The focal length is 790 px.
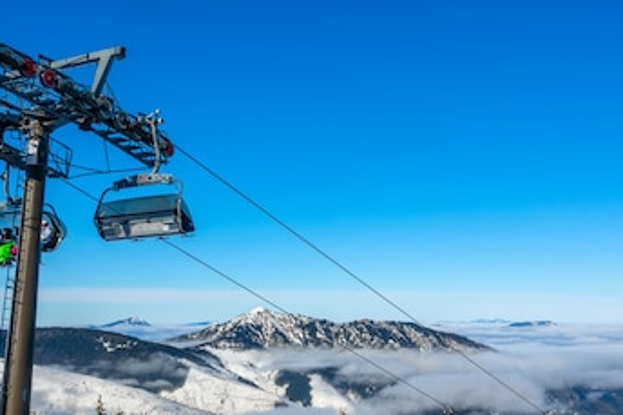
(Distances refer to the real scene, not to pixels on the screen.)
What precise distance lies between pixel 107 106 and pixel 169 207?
138 inches

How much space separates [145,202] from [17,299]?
3.89 meters

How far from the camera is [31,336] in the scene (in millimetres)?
19052

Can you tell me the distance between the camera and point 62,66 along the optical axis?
20.8 metres

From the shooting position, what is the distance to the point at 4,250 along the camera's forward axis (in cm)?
1966

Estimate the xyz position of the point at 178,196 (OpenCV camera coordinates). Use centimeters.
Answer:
(-330, -26, 1976)

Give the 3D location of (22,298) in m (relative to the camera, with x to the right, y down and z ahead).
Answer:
(-7.00, 2.21, 19.17)

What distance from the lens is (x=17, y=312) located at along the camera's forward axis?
1906cm

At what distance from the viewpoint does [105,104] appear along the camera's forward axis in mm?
20977

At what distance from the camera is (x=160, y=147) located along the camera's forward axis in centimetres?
2232

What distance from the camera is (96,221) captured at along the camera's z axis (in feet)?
66.9

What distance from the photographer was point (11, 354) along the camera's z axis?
19.0 metres

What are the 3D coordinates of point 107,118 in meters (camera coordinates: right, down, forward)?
(-5.35, -2.31, 21.03)

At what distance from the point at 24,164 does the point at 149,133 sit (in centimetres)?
377

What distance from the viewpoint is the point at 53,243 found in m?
20.1
